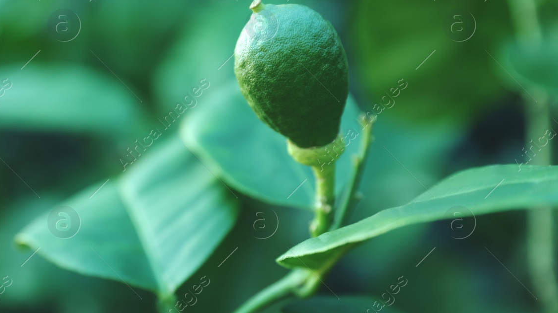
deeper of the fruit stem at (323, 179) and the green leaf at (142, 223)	the green leaf
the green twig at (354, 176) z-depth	18.3 cm
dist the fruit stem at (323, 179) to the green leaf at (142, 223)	6.7 cm
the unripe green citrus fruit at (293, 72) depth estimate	16.8 cm
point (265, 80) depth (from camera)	16.9 cm
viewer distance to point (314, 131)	17.5 cm
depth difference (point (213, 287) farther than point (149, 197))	8.4 cm
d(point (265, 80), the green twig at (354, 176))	3.0 cm
